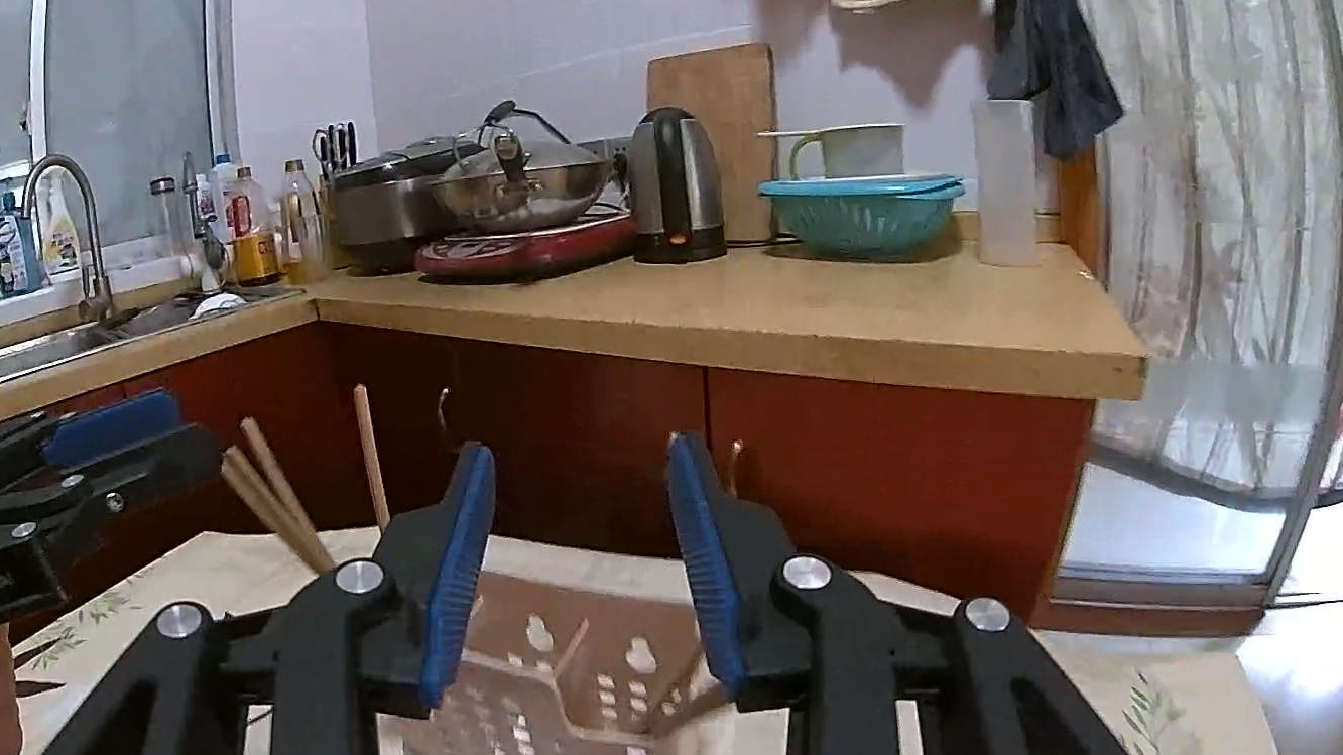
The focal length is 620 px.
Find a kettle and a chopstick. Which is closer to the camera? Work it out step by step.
Kettle: at (677, 210), depth ≈ 87.1 cm
Chopstick: at (363, 405), depth ≈ 34.0 cm
Compare the depths: 34.0 < 87.1
Closer to the camera: chopstick
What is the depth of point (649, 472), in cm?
64.7
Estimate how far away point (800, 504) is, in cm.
54.7
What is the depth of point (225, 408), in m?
0.86
